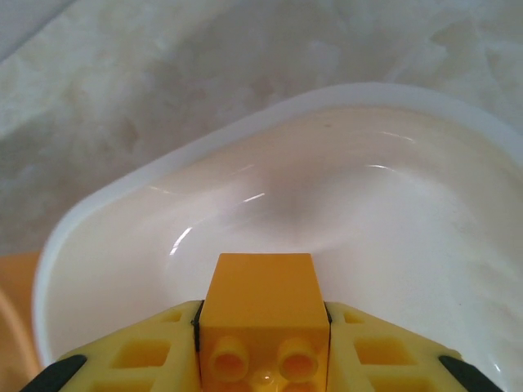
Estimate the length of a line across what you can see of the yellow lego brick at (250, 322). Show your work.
Real span ~ 3.0 cm
Opposite edges: (200, 322), (328, 322)
Span in the image = 328 - 200 = 128 px
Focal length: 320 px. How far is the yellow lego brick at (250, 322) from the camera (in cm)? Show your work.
Distance from the camera = focal length * real span / span in the image = 320 * 3.0 / 128 = 7.5 cm
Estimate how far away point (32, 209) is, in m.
0.20
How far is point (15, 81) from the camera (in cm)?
20.0
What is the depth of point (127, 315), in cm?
14.6
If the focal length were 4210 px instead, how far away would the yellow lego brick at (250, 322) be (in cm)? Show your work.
Distance from the camera = focal length * real span / span in the image = 4210 * 3.0 / 128 = 98.7 cm
